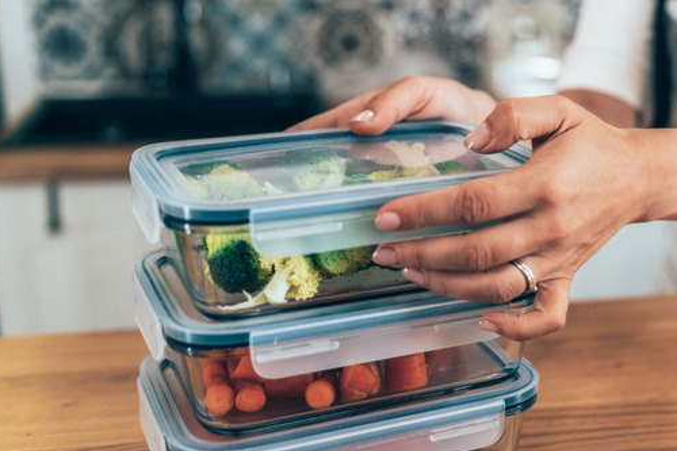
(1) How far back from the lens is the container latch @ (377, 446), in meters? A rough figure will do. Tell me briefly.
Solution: Around 0.68 m.
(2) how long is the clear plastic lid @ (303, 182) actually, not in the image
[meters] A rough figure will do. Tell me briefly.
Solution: Around 0.21 m long.
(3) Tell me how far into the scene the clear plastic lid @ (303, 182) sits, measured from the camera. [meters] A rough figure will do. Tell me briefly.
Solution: I'd estimate 0.66 m.
